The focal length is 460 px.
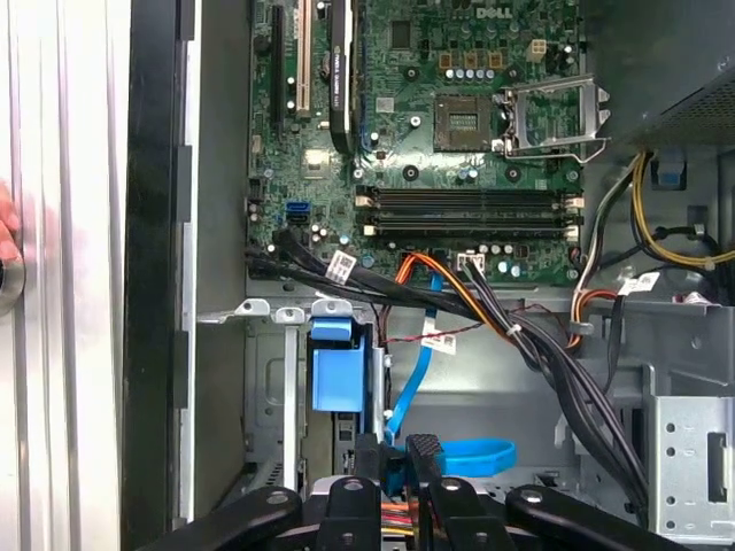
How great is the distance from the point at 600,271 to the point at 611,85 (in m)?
0.130

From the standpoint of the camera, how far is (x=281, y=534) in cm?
9.9

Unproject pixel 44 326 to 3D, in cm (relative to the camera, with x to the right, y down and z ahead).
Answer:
(-25.7, 3.7, 36.2)

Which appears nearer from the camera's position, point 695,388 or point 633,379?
point 695,388

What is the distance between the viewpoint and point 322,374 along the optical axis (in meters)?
0.195

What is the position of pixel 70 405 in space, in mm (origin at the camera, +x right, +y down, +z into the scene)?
(-235, 100, 360)

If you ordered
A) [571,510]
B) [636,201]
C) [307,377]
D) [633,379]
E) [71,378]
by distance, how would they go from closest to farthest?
1. [571,510]
2. [307,377]
3. [636,201]
4. [633,379]
5. [71,378]

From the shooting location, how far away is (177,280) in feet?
0.605

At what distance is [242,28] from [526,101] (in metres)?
0.209

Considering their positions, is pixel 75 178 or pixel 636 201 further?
pixel 75 178

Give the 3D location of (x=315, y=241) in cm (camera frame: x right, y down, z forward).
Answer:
(-3.6, -2.8, 33.4)

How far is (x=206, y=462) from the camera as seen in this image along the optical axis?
0.253 m

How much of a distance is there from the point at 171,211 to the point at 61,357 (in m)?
0.259

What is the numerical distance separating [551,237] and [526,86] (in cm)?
11.0

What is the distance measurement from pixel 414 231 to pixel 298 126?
0.117 meters

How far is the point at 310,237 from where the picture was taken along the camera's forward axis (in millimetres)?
335

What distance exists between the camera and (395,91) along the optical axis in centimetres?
33.9

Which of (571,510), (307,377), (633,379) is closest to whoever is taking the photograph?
(571,510)

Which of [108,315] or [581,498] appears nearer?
[581,498]

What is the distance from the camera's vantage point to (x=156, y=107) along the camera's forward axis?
0.182 metres

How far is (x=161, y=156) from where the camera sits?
0.182m

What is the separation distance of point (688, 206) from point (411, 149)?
0.701 feet

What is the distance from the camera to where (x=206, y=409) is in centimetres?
25.8
